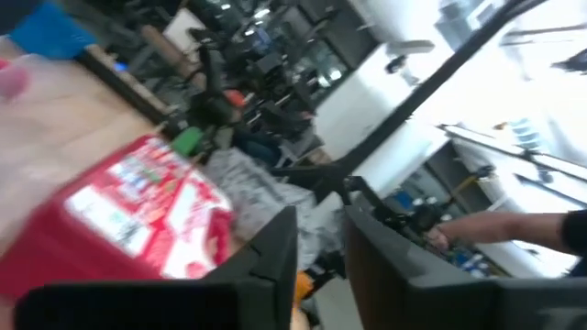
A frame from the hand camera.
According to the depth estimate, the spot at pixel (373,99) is 4.69 m from the camera.
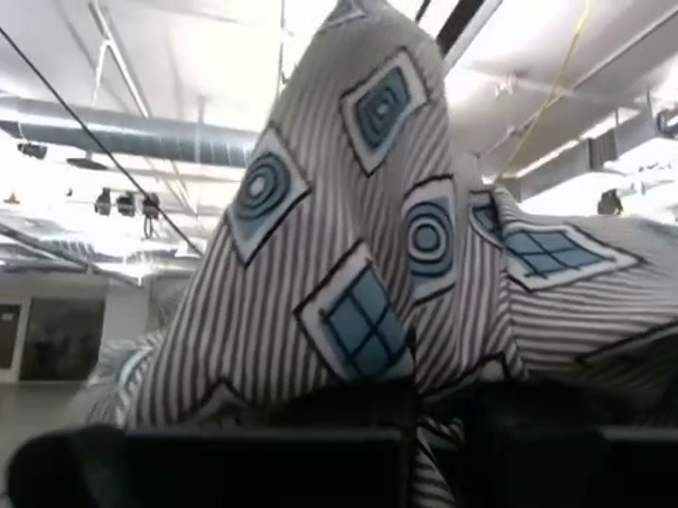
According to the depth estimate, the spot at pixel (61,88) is 3.94 m from the camera.
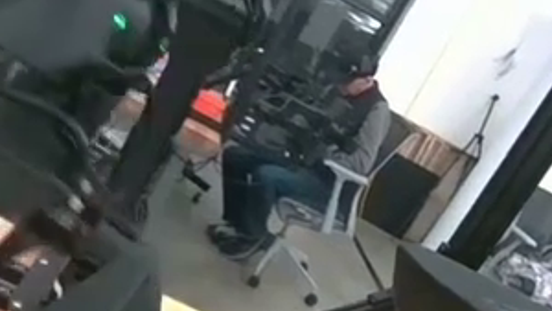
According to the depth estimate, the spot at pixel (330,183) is 2.99 m from the camera.
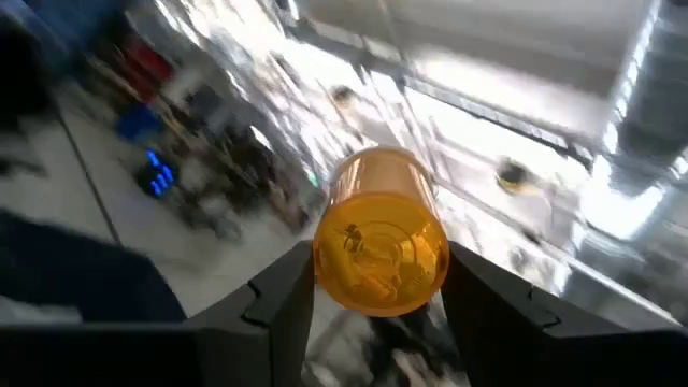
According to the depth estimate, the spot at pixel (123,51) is 4.48 m from the camera.
